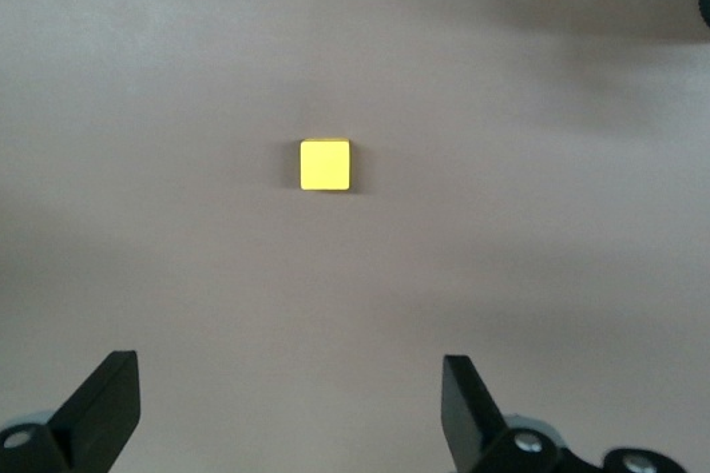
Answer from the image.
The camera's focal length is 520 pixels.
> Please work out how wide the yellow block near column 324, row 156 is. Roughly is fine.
About 5 centimetres across.
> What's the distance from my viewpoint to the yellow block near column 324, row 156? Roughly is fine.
Roughly 52 centimetres.
